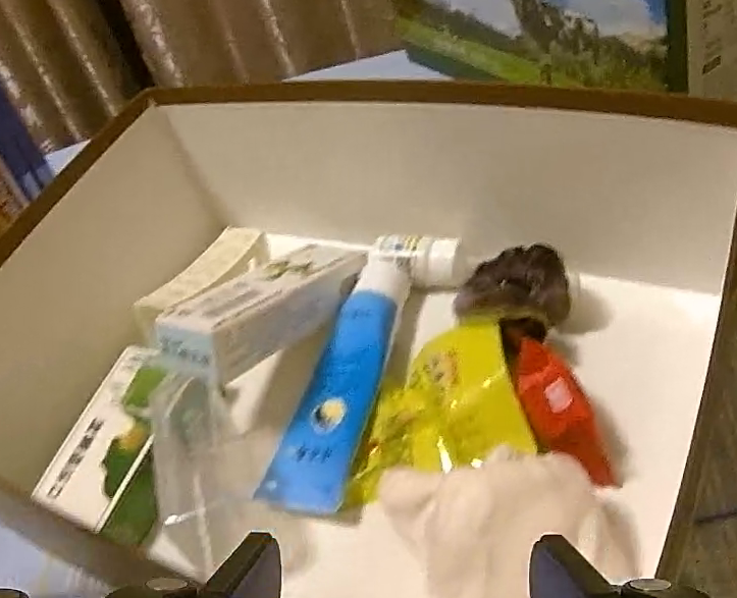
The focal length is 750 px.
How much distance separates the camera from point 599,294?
39.5 centimetres

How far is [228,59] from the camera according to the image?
161.6 cm

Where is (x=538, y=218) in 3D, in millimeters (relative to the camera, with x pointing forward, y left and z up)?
(390, -88, 43)

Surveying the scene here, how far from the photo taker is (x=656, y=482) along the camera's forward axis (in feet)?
1.027

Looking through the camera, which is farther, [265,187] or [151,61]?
[151,61]

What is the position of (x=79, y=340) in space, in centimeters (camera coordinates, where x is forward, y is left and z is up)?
(42.8, 17.2, -2.2)

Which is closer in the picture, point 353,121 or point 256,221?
point 353,121

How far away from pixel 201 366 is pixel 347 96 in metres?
0.157

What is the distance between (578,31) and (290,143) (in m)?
0.187

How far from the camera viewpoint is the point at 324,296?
0.402 m

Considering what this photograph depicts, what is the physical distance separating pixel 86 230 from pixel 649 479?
334 millimetres

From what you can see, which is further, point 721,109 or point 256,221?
point 256,221

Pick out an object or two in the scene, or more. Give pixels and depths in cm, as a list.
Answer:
- white cloth (489, 582): 25.2 cm

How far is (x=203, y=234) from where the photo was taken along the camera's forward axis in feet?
1.678

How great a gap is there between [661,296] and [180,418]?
25.2 centimetres

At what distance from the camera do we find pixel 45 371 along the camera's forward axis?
0.408 meters

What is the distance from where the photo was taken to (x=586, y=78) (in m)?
0.456

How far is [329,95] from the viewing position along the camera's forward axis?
39.2 centimetres
